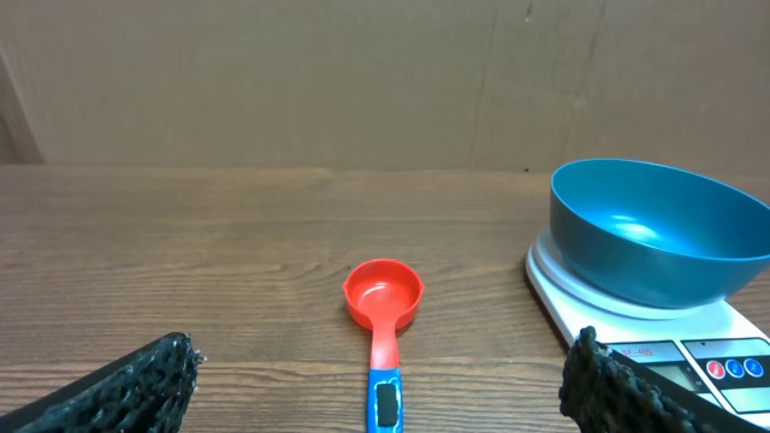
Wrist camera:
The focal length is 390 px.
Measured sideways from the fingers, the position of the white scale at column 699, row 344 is 0.24 m right.
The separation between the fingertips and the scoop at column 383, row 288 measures 0.26 m.
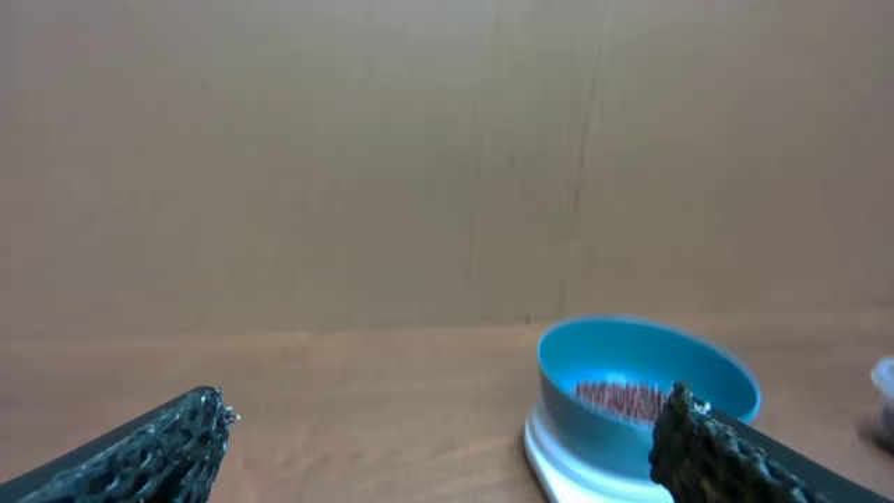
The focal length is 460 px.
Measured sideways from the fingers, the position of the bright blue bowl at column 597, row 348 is 0.15 m right.
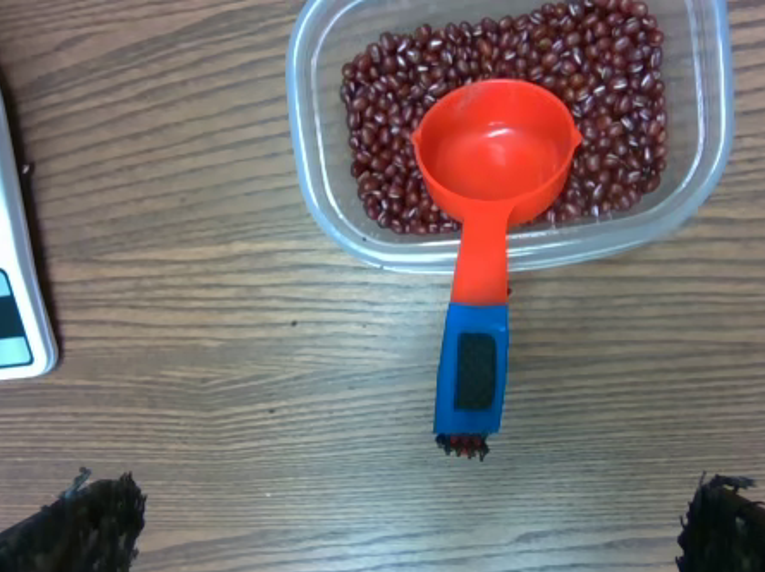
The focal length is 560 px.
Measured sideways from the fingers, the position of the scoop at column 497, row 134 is 0.03 m right.
